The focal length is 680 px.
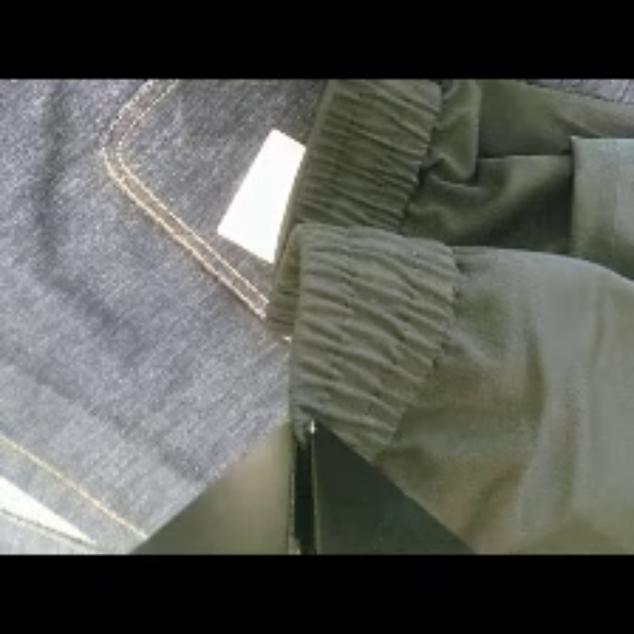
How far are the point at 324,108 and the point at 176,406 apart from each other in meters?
0.15

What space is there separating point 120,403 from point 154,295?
5.3 cm

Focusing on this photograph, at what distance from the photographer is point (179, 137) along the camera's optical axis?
0.27m

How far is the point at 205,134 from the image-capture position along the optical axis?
0.27 m

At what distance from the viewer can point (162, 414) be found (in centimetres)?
31.5

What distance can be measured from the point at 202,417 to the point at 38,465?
0.249 feet

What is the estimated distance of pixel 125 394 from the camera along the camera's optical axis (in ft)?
1.01

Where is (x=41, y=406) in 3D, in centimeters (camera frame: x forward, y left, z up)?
(29.7, 11.1, -3.4)

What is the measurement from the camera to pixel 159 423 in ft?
1.04

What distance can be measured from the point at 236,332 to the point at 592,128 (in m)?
0.17

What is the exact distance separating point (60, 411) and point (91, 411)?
1.3 centimetres

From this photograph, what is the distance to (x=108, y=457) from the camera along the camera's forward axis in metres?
0.31

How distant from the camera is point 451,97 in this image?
10.67 inches

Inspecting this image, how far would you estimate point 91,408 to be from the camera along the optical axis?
0.999 feet

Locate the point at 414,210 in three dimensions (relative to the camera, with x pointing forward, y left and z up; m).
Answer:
(0.284, -0.050, 0.049)

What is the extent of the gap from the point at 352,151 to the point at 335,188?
16 mm

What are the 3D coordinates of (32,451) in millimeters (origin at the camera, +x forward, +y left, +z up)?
(303, 117, -55)

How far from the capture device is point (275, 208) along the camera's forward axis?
290 mm
